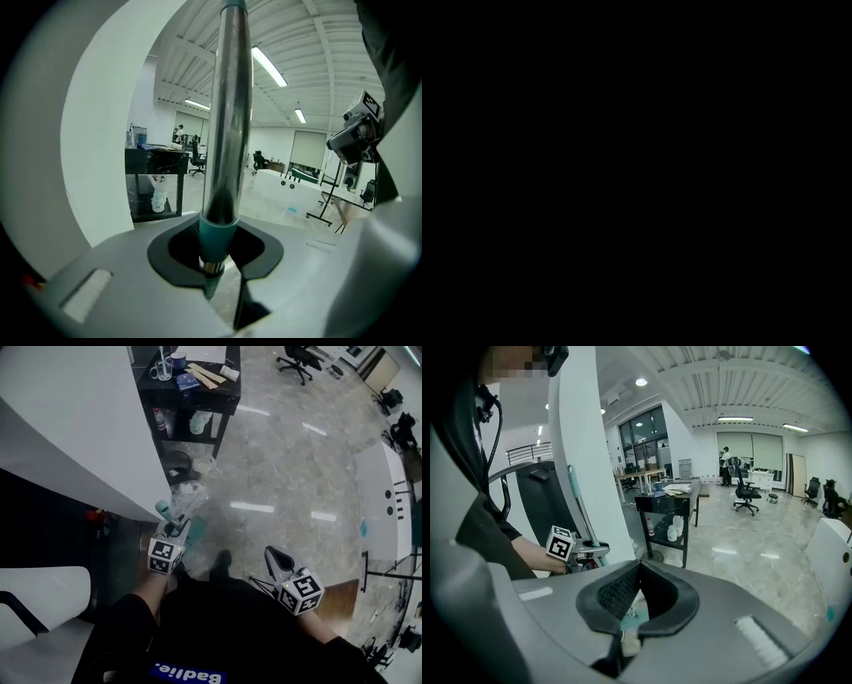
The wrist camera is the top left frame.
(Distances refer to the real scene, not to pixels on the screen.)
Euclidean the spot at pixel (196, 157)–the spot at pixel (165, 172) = 2.25 m
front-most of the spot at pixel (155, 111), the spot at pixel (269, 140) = The spot at pixel (155, 111)
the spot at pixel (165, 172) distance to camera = 0.59 m
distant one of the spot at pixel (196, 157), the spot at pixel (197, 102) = The spot at pixel (197, 102)
